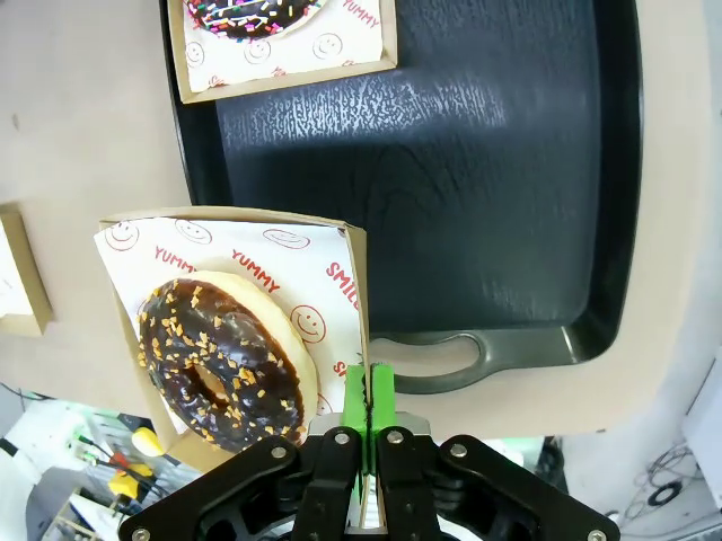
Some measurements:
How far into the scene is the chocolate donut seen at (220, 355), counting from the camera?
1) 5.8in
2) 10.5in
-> 1) 5.8in
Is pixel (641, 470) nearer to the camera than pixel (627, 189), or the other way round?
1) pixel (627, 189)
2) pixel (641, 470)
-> 1) pixel (627, 189)
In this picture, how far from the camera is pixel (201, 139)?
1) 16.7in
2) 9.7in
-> 2) 9.7in
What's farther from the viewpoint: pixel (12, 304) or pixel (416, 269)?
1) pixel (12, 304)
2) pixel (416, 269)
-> 1) pixel (12, 304)
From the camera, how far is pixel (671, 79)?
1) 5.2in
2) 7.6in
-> 2) 7.6in
